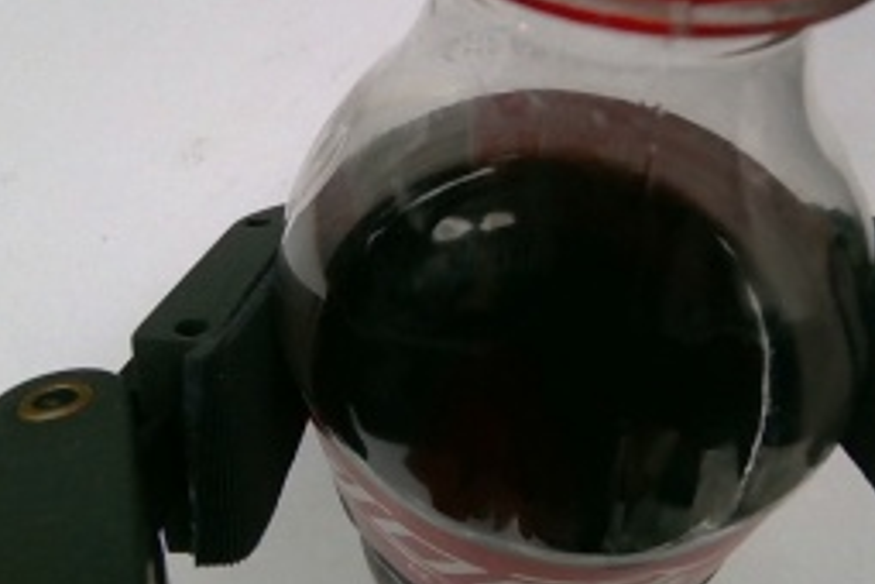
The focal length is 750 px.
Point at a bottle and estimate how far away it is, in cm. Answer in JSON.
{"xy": [574, 262], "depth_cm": 6.7}
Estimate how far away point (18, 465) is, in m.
0.061
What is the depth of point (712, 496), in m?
0.072
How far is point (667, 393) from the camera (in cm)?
6.8
